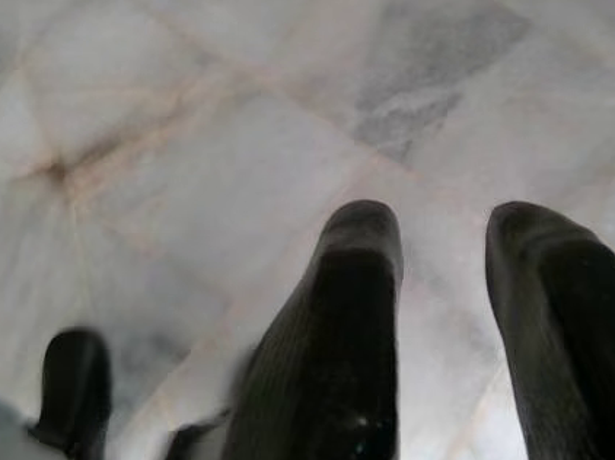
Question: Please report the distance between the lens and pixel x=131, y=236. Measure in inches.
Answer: roughly 27.0 in

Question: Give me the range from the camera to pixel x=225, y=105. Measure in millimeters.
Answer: roughly 698 mm

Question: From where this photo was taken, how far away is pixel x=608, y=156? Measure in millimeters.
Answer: roughly 663 mm

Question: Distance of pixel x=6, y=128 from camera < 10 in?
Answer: no

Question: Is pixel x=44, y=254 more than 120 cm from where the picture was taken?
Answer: no

